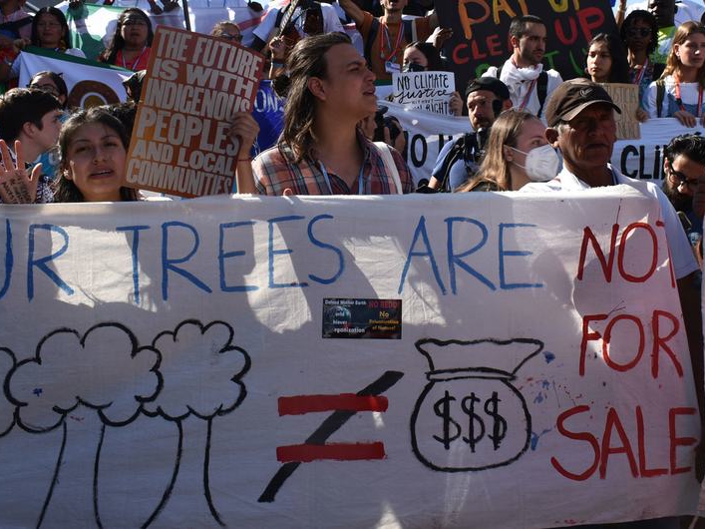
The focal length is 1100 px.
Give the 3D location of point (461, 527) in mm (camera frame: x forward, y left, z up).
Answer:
(3300, -326, -788)

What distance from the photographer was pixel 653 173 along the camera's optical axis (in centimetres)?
744

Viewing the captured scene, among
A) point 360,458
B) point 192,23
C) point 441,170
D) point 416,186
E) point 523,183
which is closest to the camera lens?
point 360,458

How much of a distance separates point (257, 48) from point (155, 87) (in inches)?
234

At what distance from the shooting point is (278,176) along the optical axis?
3958 mm

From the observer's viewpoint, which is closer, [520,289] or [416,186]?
[520,289]

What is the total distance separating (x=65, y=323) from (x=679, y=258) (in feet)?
6.35

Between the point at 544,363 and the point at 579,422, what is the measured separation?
0.21 metres

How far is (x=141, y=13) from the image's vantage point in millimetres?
8776

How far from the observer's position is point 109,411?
3.37 meters

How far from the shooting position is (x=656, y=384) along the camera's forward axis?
3393 mm

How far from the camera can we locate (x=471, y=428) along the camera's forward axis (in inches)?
131

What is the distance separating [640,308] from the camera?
11.2 feet

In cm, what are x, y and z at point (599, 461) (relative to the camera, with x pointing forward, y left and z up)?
(335, -76, -60)

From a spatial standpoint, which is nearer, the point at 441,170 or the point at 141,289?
the point at 141,289

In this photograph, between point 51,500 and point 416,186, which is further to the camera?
point 416,186

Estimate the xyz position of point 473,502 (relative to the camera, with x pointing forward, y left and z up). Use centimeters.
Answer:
(330, -36, -71)

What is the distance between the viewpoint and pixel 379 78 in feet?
29.8

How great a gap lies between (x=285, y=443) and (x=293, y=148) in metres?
1.20

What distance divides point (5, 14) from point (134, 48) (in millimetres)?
1869

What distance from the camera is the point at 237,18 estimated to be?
1161 centimetres

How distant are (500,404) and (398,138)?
3.94 meters

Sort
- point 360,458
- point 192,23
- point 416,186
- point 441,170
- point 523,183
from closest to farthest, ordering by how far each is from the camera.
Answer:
point 360,458
point 523,183
point 441,170
point 416,186
point 192,23
